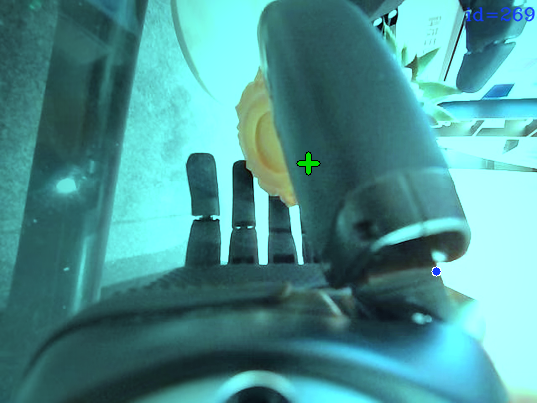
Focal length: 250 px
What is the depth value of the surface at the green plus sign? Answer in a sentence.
I'd say 0.055 m.
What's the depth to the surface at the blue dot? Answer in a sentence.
It's about 0.045 m away.
